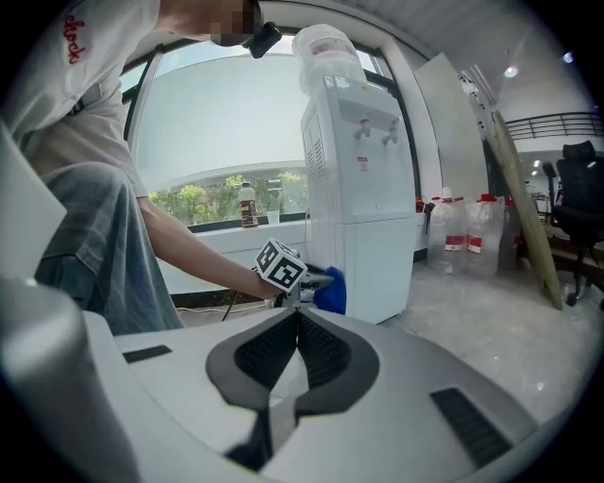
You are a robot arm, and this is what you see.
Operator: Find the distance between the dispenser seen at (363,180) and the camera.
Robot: 14.2 inches, roughly.
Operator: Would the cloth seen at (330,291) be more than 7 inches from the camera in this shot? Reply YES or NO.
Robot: YES.
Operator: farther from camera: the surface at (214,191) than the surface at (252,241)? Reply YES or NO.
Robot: YES.
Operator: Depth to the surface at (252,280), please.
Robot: Somewhere near 11.2 inches.
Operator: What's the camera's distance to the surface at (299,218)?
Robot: Maybe 38.2 inches.
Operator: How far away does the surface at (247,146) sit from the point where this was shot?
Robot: About 34.3 inches.
